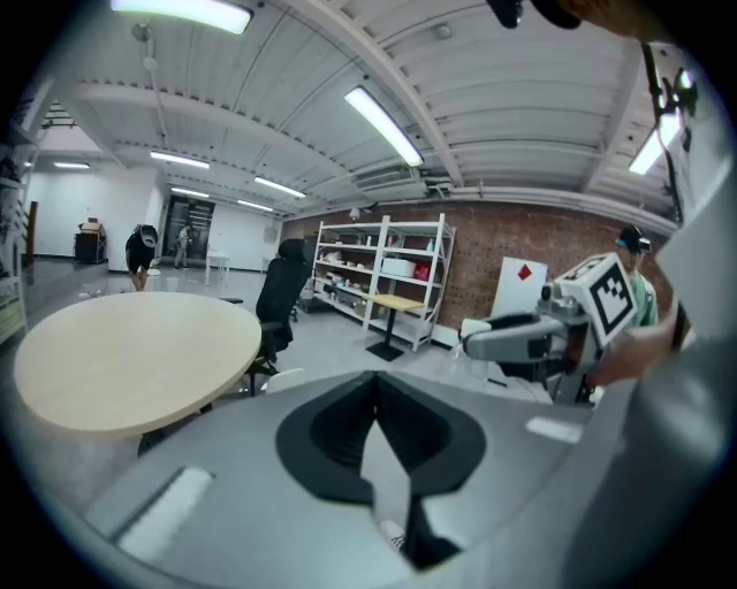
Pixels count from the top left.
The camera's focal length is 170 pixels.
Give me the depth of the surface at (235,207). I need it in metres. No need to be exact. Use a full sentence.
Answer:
The distance between the lens and the surface at (235,207) is 4.7 meters.
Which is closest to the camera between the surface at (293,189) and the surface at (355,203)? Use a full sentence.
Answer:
Looking at the surface at (293,189) and the surface at (355,203), the camera sits closer to the surface at (293,189).
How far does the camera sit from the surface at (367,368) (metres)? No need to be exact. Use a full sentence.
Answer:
From the viewpoint of this photo, the surface at (367,368) is 1.7 meters away.
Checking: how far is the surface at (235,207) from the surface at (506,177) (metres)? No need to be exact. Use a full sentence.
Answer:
The estimated distance from the surface at (506,177) to the surface at (235,207) is 7.2 meters.
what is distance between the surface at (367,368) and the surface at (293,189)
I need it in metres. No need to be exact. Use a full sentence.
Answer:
The segment joining the surface at (367,368) and the surface at (293,189) has a length of 3.7 meters.
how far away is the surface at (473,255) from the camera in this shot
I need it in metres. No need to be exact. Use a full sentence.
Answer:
The camera sees the surface at (473,255) at a depth of 2.3 meters.
